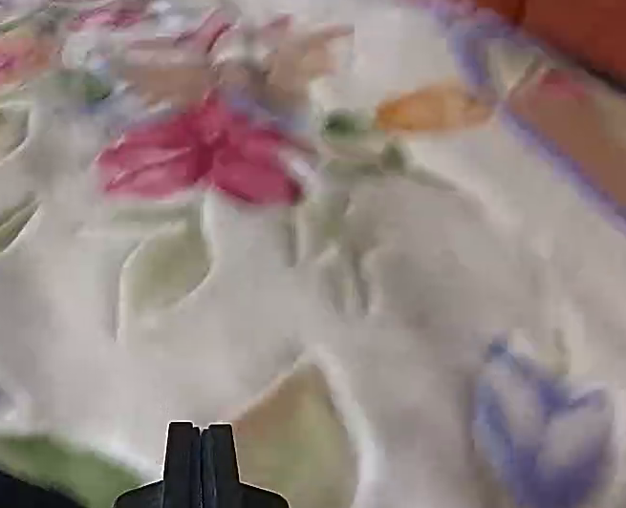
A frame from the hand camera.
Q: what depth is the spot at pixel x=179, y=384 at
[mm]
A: The spot at pixel x=179, y=384 sits about 202 millimeters away.
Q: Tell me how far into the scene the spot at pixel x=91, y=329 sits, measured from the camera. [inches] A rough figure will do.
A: About 9 inches.
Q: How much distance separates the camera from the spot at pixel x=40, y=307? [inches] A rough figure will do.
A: It's roughly 9 inches from the lens.
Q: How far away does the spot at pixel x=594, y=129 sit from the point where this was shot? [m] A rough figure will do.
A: The camera is 0.41 meters from the spot at pixel x=594, y=129.
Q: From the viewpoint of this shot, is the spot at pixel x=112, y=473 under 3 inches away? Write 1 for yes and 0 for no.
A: 0
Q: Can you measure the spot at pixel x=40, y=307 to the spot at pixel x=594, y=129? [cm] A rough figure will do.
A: About 39 centimeters.
